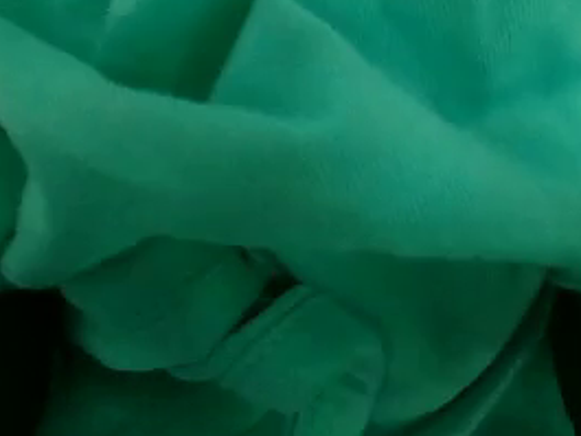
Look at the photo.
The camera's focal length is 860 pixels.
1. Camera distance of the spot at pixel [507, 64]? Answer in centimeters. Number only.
11.1
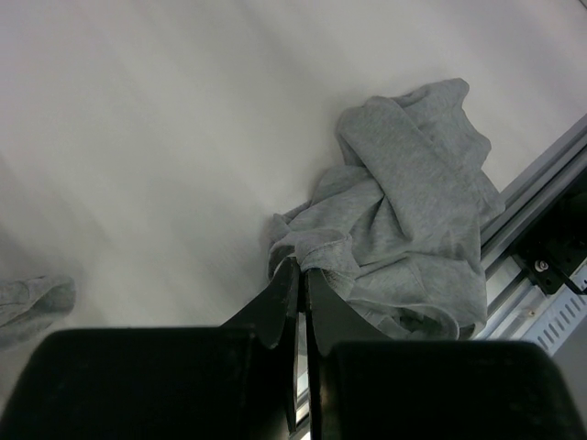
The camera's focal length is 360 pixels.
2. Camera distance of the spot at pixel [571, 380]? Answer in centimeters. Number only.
38.8
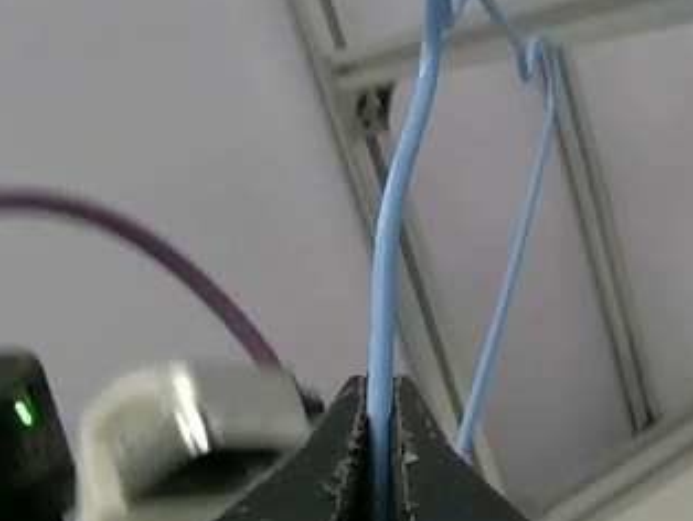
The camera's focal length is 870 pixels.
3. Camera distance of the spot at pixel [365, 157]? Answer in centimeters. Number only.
68.8
